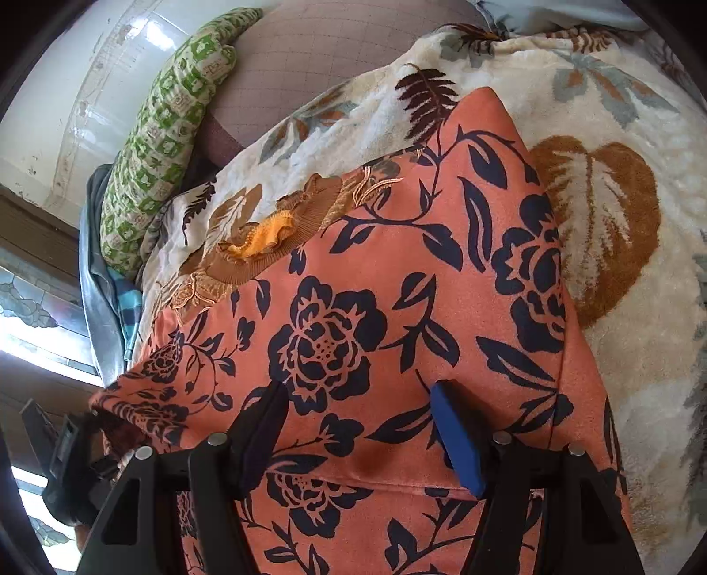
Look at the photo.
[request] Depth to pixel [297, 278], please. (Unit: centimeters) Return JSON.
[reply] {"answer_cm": 17.1}
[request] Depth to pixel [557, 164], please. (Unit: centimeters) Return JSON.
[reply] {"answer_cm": 12.0}
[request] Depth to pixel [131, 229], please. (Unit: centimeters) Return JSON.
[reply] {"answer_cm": 36.7}
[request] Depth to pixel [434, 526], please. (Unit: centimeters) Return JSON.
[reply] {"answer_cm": 8.9}
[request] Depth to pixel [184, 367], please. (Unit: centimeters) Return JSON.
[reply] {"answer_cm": 20.7}
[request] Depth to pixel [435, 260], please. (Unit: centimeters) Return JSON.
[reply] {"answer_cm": 12.1}
